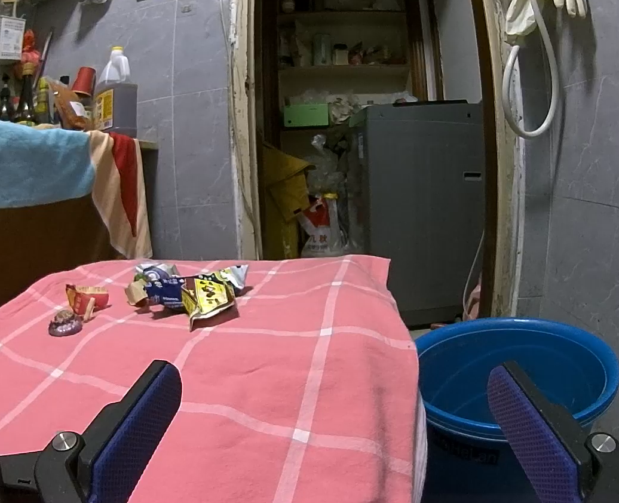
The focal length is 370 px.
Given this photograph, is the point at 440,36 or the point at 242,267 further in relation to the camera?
the point at 440,36

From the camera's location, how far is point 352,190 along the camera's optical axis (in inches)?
63.60

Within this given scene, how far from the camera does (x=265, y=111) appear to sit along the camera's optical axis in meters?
2.004

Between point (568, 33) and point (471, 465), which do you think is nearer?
point (471, 465)

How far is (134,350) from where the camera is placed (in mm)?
276

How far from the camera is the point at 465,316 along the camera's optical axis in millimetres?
1287

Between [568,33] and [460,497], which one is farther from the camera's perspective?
[568,33]

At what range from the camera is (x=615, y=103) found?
0.528 metres

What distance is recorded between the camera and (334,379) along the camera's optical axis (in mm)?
245

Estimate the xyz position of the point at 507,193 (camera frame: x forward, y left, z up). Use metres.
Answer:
(0.895, -0.540, 0.162)

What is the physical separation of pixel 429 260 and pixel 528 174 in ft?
1.744

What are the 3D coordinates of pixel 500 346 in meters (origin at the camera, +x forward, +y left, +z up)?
(0.470, -0.276, -0.139)

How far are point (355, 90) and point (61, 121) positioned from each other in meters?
1.718

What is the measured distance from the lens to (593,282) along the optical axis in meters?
0.671

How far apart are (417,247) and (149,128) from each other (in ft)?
3.172

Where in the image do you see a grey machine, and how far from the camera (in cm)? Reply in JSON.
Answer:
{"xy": [418, 211], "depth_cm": 126.0}

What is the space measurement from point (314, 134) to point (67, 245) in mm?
1600

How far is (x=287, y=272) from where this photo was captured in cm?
51.2
